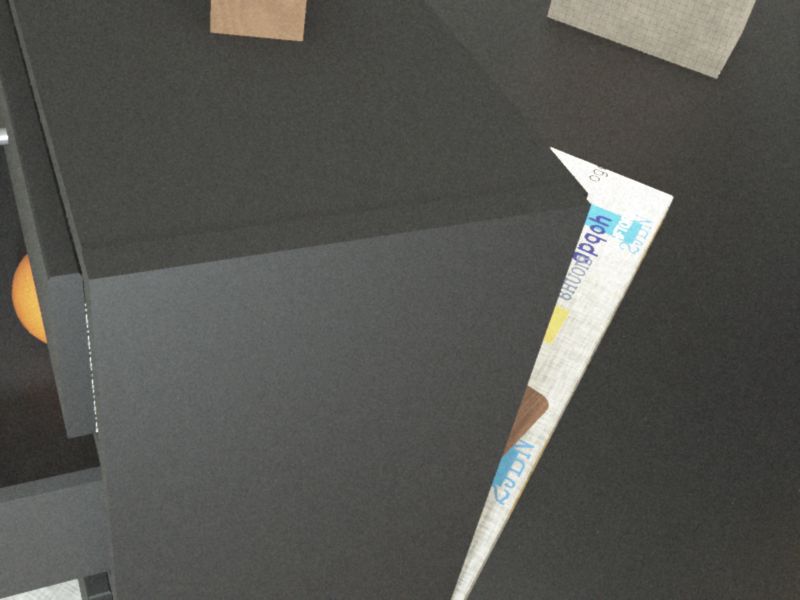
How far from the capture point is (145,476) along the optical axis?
0.42m

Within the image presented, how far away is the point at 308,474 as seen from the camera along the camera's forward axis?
46.6 cm

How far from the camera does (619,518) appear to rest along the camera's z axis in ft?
5.58

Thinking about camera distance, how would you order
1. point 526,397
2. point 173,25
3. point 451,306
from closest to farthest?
point 451,306, point 173,25, point 526,397

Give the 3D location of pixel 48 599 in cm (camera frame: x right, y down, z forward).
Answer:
(-22.3, 19.0, 62.0)

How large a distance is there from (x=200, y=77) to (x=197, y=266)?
12.7 centimetres

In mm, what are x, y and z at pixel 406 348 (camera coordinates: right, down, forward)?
(3, 21, 429)

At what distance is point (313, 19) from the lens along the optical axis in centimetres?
49.5

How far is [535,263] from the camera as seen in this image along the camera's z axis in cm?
42.4

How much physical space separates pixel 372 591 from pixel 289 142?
29.1 centimetres

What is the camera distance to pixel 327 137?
419 millimetres

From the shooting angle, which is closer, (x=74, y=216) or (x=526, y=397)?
(x=74, y=216)

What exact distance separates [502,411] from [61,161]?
244 millimetres

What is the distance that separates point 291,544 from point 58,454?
0.15 metres

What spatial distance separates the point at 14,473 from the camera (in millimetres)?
532

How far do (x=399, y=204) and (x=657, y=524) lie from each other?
1.45 metres

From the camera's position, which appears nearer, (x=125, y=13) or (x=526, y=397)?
(x=125, y=13)

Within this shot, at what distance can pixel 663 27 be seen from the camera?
294.7cm

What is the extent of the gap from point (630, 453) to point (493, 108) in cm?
146.0

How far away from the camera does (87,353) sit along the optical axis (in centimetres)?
39.0

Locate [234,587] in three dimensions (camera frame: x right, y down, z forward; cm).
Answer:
(-8.7, 15.0, 51.1)

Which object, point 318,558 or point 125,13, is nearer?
point 125,13

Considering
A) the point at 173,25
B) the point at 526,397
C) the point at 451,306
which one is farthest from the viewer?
the point at 526,397
